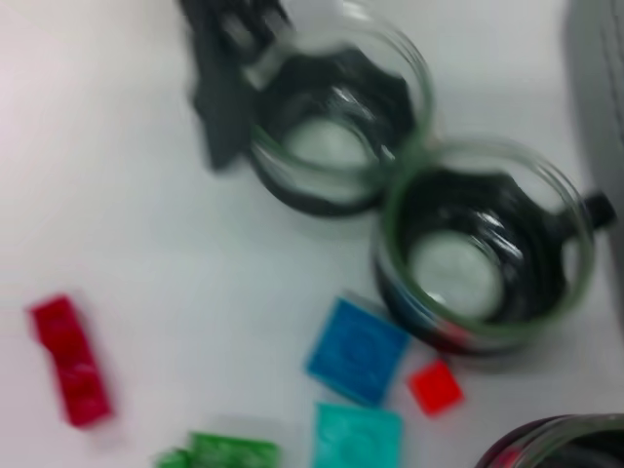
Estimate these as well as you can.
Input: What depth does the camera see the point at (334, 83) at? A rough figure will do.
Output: 26 cm.
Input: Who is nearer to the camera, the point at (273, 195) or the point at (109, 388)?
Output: The point at (109, 388).
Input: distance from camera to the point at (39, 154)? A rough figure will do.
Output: 26 cm.
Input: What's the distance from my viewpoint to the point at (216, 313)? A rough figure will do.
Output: 24 cm.
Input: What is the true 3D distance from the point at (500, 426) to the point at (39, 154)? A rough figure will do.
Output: 22 cm.
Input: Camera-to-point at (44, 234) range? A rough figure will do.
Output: 24 cm.
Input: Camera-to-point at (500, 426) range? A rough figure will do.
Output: 23 cm.
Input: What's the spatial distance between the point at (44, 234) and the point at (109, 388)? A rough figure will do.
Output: 7 cm.
